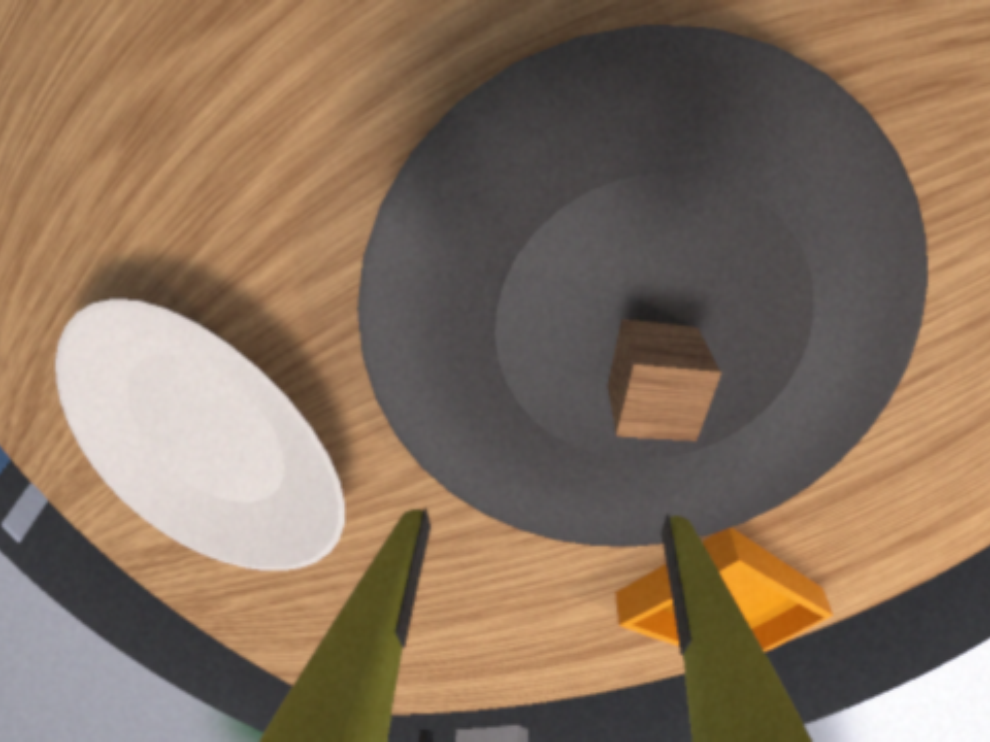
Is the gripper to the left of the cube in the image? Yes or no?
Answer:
yes
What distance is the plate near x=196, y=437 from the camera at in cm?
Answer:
21.2
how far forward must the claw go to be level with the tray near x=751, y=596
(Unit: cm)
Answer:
9.9
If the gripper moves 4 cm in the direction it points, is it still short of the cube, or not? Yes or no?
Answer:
yes
